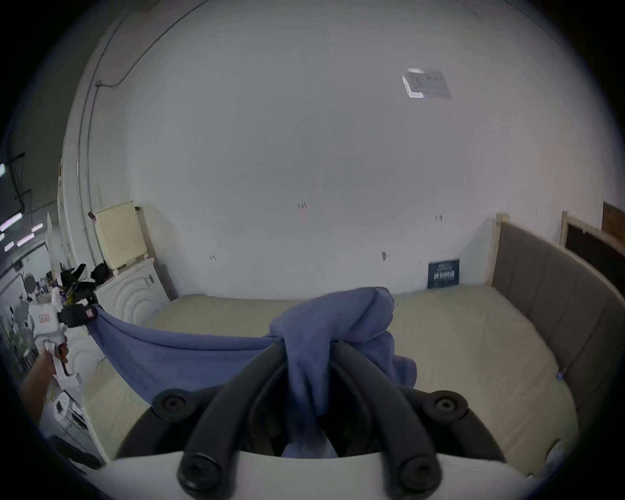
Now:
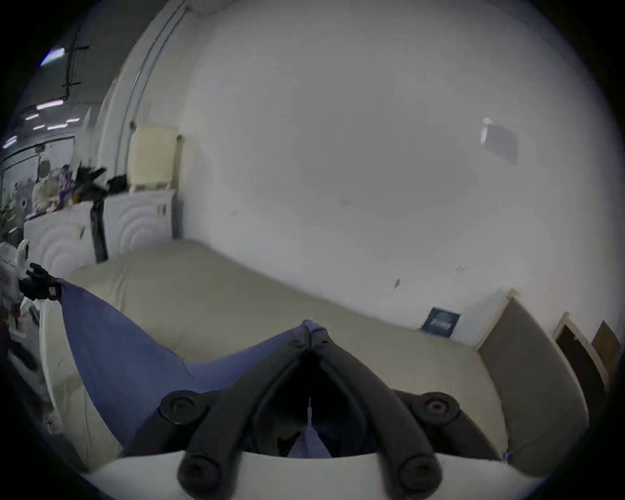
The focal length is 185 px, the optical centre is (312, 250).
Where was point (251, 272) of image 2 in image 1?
[249, 303]
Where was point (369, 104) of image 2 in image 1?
[285, 104]
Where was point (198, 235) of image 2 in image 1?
[190, 289]
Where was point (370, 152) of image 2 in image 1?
[305, 148]
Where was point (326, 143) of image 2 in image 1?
[262, 157]
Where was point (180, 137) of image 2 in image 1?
[137, 207]
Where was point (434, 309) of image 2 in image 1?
[430, 264]
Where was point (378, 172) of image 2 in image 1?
[319, 162]
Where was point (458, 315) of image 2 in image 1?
[457, 260]
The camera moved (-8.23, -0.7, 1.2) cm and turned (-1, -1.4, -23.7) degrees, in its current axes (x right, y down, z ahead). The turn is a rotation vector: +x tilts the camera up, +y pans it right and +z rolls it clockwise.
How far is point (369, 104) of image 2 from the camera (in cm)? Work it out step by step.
Same point in image 1: (285, 104)
Lens distortion: too large to triangulate
Depth by eye ≈ 62.9 cm
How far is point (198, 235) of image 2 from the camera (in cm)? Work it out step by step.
Same point in image 1: (190, 289)
Lens distortion: too large to triangulate
Depth by eye ≈ 124.1 cm
